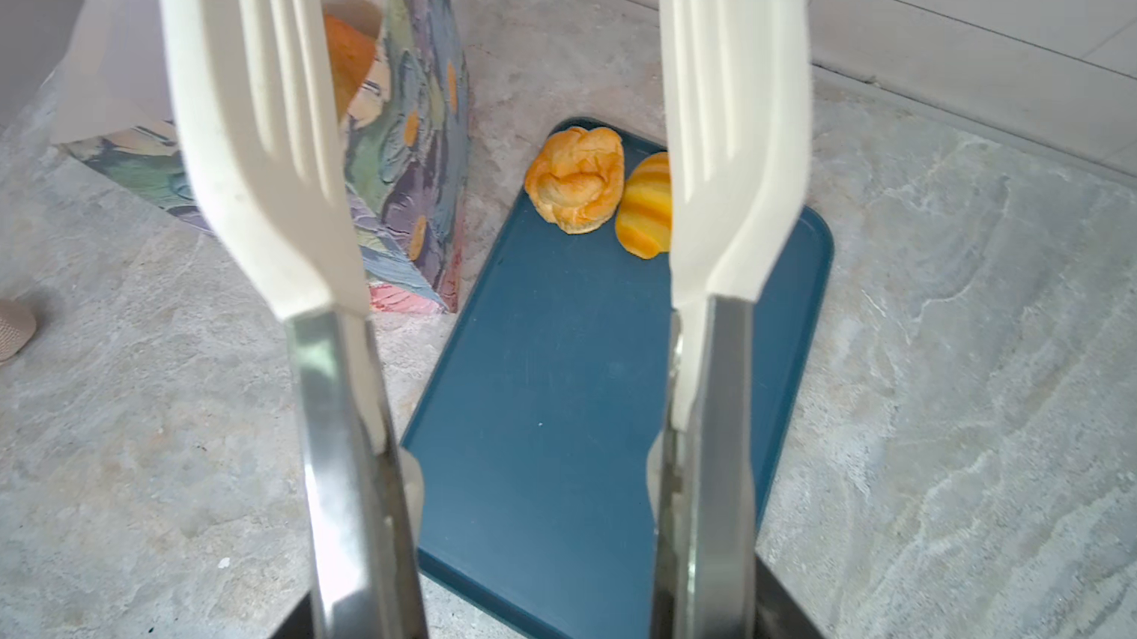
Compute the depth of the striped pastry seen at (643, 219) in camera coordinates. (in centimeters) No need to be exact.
41 centimeters.
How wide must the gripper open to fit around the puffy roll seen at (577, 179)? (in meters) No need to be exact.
0.08 meters.
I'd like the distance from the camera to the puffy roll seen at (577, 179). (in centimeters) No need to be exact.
41 centimeters.
